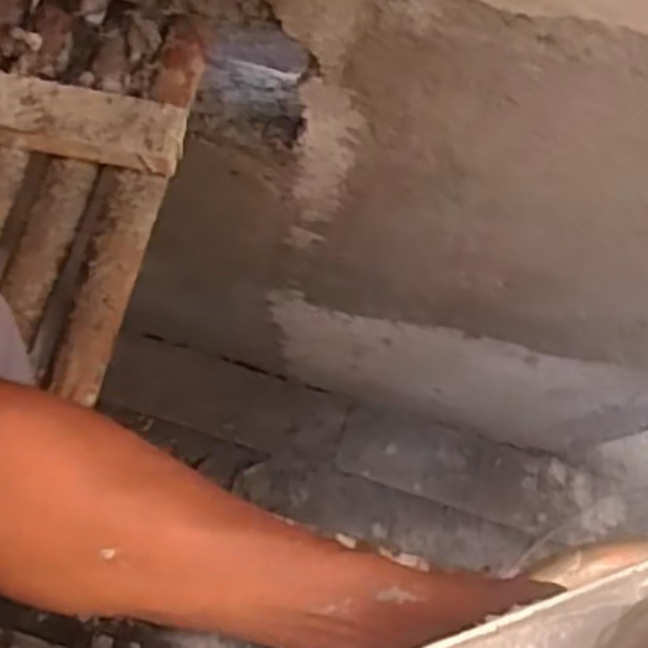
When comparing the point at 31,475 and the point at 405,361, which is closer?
the point at 31,475

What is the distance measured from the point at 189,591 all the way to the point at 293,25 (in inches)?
19.45

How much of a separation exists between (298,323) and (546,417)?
540mm

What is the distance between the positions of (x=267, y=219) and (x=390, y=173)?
0.926ft

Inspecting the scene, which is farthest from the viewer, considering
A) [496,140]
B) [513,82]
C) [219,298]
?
[219,298]

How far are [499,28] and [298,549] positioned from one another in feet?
1.446

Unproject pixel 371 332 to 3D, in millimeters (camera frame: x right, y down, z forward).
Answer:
(83, 14, 1573)

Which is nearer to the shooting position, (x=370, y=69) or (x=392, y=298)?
(x=370, y=69)

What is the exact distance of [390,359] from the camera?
170.6cm

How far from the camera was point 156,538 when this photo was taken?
1.257 ft

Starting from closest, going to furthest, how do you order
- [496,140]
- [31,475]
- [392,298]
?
[31,475], [496,140], [392,298]

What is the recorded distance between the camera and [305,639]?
410mm

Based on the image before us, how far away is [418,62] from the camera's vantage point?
2.429 feet

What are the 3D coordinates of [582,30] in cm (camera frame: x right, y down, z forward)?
(18.3, -20.8, 64.7)

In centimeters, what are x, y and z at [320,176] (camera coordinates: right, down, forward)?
(-0.5, -16.5, 100.0)

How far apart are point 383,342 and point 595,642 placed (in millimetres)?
1245

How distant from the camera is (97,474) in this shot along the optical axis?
378 millimetres

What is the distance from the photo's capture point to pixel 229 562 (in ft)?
1.288

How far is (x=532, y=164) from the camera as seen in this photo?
0.860m

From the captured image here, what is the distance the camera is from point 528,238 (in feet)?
3.388

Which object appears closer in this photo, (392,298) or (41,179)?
(41,179)

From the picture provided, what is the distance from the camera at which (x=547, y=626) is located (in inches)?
14.86

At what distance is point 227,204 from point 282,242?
0.107 meters
